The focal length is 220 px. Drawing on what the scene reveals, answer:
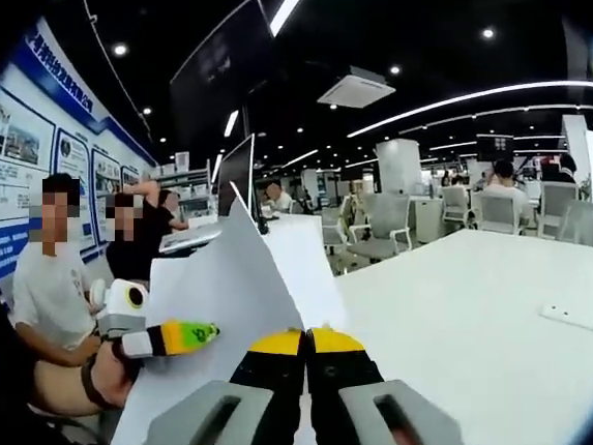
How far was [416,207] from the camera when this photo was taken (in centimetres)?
303.1

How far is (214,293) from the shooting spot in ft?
0.61

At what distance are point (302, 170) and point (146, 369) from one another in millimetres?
5546

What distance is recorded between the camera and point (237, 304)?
0.578 feet

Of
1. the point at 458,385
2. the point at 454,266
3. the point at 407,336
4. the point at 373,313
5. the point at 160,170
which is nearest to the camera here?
the point at 458,385

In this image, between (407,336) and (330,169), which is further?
(330,169)

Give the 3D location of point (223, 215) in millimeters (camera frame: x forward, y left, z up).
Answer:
(765, 269, 26)

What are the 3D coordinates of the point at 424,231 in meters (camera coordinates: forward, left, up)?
(3.012, -2.023, -0.123)

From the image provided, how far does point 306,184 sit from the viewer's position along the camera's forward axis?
5321 millimetres

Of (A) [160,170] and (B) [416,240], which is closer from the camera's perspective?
(B) [416,240]

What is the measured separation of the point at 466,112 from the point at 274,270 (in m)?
5.76

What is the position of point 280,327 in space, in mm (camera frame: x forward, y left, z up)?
(160, 13, -84)

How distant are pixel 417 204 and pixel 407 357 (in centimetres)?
334.3

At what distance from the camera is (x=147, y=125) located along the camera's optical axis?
3209mm

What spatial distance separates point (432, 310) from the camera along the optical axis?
28.8cm

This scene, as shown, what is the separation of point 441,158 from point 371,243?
192.56 inches

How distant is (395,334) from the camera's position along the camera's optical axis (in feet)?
0.84

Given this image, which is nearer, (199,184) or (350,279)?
(350,279)

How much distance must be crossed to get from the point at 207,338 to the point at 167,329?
0.04 metres

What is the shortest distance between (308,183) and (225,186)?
469.3 centimetres

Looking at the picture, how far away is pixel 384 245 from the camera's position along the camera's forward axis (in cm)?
199.0

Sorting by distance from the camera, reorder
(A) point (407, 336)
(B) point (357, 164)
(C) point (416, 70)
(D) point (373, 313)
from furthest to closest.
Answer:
(B) point (357, 164) > (C) point (416, 70) > (D) point (373, 313) > (A) point (407, 336)

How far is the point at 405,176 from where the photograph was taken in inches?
220.95
